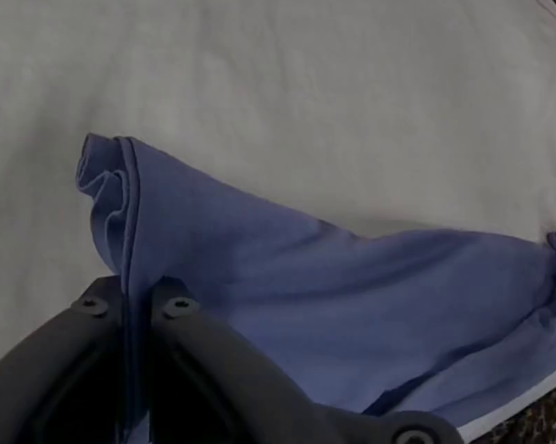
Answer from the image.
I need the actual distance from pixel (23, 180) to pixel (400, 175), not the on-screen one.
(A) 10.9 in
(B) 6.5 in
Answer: A
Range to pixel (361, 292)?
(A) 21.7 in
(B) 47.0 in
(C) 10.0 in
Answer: C
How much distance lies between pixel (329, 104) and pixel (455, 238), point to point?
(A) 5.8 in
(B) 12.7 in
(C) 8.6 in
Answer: A
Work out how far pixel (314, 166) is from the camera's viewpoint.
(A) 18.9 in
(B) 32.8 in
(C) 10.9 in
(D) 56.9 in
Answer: C
